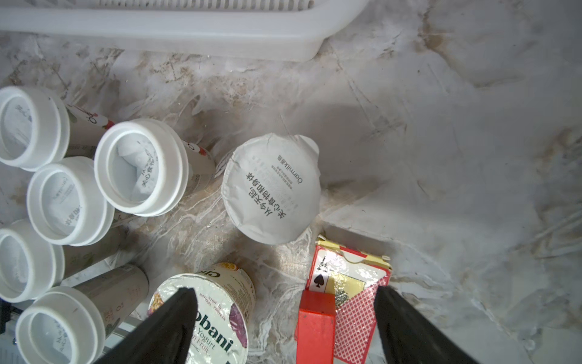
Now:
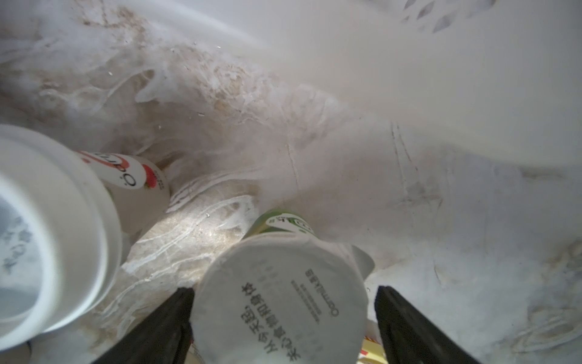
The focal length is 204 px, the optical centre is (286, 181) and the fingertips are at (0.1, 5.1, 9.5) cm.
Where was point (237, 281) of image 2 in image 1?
[243, 173]
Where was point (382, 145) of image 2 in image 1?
[345, 97]
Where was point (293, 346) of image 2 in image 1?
[280, 208]
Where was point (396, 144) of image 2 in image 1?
[356, 93]
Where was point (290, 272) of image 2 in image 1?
[270, 160]
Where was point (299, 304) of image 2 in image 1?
[279, 180]
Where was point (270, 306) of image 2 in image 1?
[263, 185]
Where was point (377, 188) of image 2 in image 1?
[349, 129]
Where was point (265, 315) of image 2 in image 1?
[262, 191]
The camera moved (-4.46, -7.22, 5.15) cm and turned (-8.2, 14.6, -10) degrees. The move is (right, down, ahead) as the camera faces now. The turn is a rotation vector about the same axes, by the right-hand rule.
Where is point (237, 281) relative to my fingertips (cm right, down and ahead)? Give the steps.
In image 1: (243, 173)
Lens distortion: small
Corrected for the turn = (243, 173) rotated by (8.2, -14.6, 10) degrees = (188, 128)
Shift in y = 128 - 281 = -153 px
Pixels from centre = 128 - 181 = -53 px
Depth = (focal length × move down - pixels from centre × move ahead) / shift = (204 × (-7.22) - (-53) × 5.15) / (-153) = (-1472.88 - (-272.95)) / (-153) = -1199.93 / (-153) = 7.8 cm
Right of the camera ≈ -1.9 cm
Down from the camera ≈ 3.6 cm
From the fingertips = (right, down, depth) - fingertips = (-1.9, 3.6, 7.8) - (0.1, 5.1, 9.5) = (-2.0, -1.5, -1.7) cm
Between the fingers? no
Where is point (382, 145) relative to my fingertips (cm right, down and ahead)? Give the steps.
In image 1: (345, 97)
Lens distortion: small
Corrected for the turn = (345, 97) rotated by (8.2, -14.6, 10) degrees = (310, 73)
Shift in x = 310 - 382 = -72 px
Pixels from centre = 310 - 286 = 24 px
Depth = (focal length × move right - pixels from centre × move ahead) / shift = (204 × (-4.46) - 24 × 5.15) / (-72) = (-909.84 - 123.6) / (-72) = -1033.44 / (-72) = 14.4 cm
Right of the camera ≈ 6.7 cm
Down from the camera ≈ -2.3 cm
From the fingertips = (right, down, depth) - fingertips = (6.7, -2.3, 14.4) - (0.1, 5.1, 9.5) = (6.6, -7.4, 4.9) cm
Between the fingers? no
